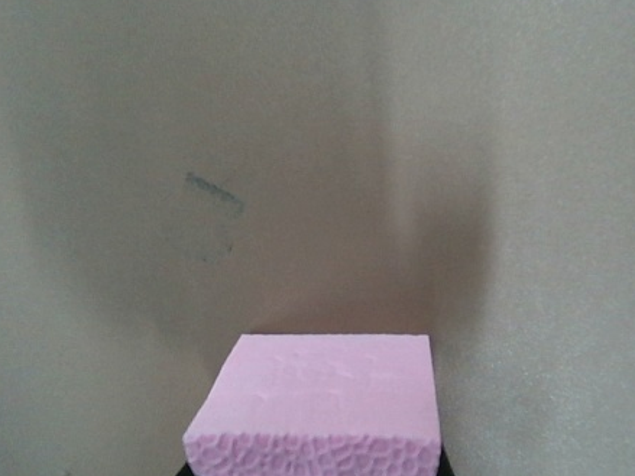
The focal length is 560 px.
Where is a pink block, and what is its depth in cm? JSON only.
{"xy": [314, 439], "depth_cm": 11.8}
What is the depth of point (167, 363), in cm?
18.6
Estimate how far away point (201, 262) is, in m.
0.177
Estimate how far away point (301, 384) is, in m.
0.141
